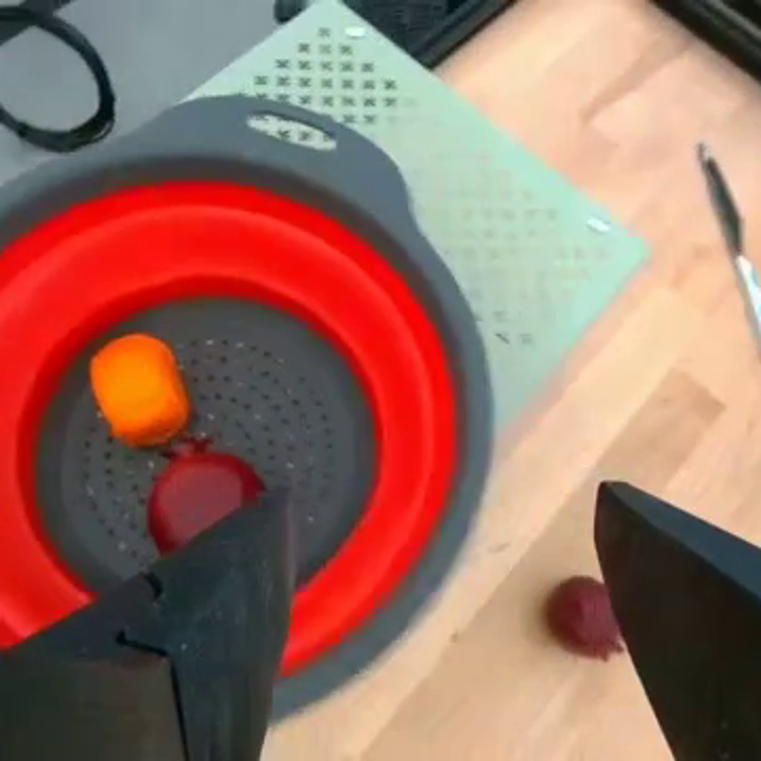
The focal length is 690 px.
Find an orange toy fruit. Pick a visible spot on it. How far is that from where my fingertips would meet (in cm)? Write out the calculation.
Where the fingertips would meet: at (443, 507), depth ≈ 11.0 cm
Orange toy fruit: at (136, 377), depth ≈ 25.8 cm
Ahead = object depth - fingertip depth = 25.8 - 11.0 = 14.8 cm
Right of the fingertips ≈ -10.2 cm
Down from the fingertips ≈ -2.3 cm
Total distance = √(ahead² + right² + down²) = √(14.8² + (-10.2)² + (-2.3)²) = 18.1 cm
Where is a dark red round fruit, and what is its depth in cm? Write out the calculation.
Pixel: (582, 624)
Edges: (570, 580), (591, 655)
Apparent span = √((591 - 570)² + (655 - 580)²) = 78 px
True span ≈ 4.5 cm
Distance = focal length × true span / apparent span = 690 × 4.5 / 78 = 39.8 cm
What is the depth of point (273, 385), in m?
0.302
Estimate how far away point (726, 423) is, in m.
0.496
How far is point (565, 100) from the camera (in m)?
0.577
